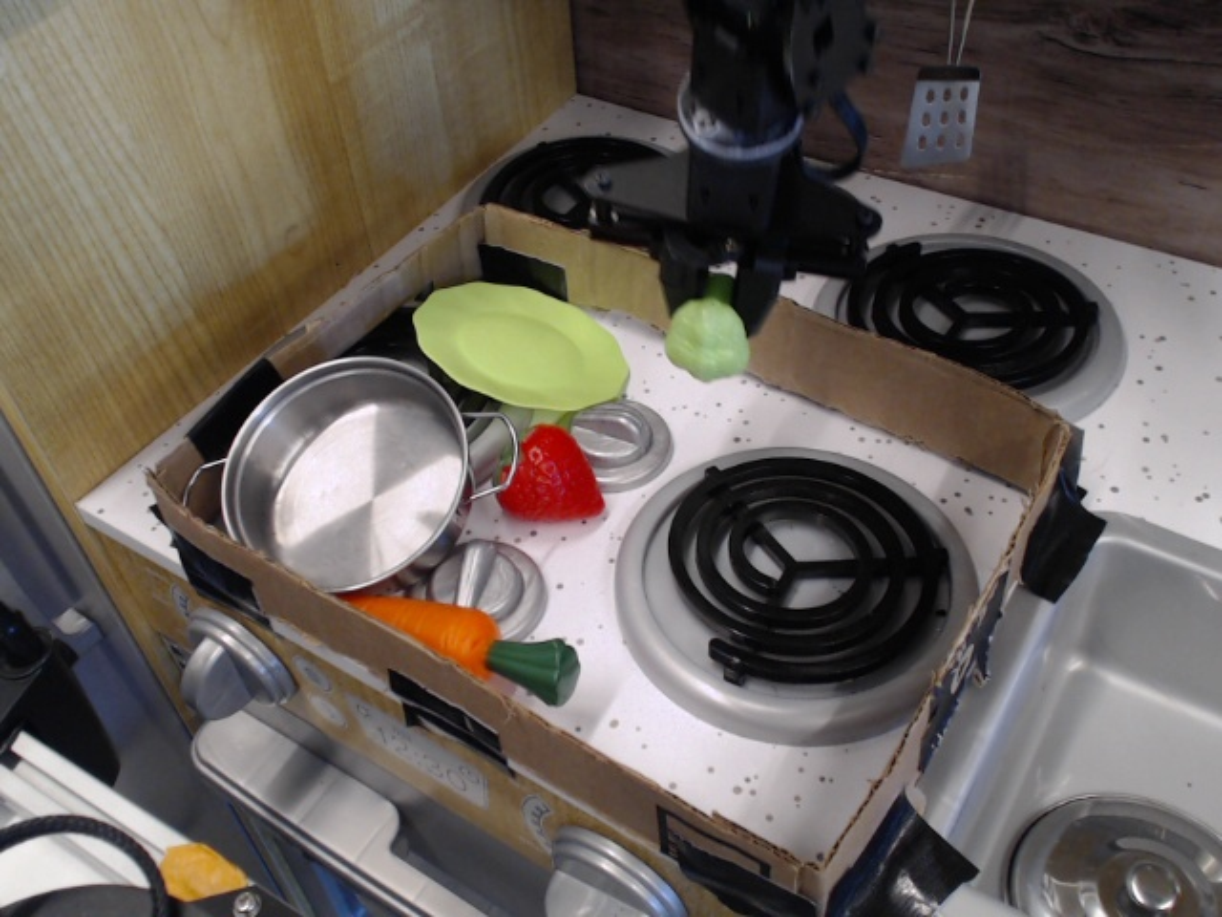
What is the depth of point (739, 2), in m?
0.30
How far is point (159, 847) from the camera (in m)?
0.27
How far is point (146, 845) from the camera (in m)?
0.27
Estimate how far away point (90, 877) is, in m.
0.26
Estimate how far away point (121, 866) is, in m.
0.26
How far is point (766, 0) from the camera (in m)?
0.31
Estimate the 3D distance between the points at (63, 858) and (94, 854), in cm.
0.7
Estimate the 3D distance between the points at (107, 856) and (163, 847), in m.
0.01
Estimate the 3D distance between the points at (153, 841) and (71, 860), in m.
0.02
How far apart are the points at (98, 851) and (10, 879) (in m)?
0.02
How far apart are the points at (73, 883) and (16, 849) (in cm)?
1.8
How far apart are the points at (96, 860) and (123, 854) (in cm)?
0.6
